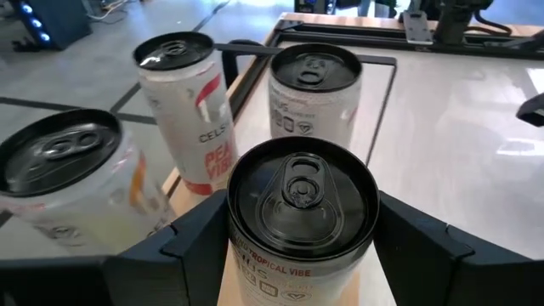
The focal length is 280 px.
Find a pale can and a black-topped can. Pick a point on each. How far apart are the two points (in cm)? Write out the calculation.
Pale can: pixel (73, 184), depth: about 10.7 cm
Black-topped can: pixel (299, 223), depth: about 8.8 cm
Gap across the image: about 8.8 cm
Depth gap = 10.7 - 8.8 = 1.9 cm
Straight-line distance = sqrt(gap across the image^2 + depth gap^2) = sqrt(8.8^2 + 1.9^2) = 9.0 cm
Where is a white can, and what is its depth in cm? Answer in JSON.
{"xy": [184, 107], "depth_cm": 18.0}
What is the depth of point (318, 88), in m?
0.151
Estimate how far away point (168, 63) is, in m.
0.168
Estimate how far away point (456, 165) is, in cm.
38.1
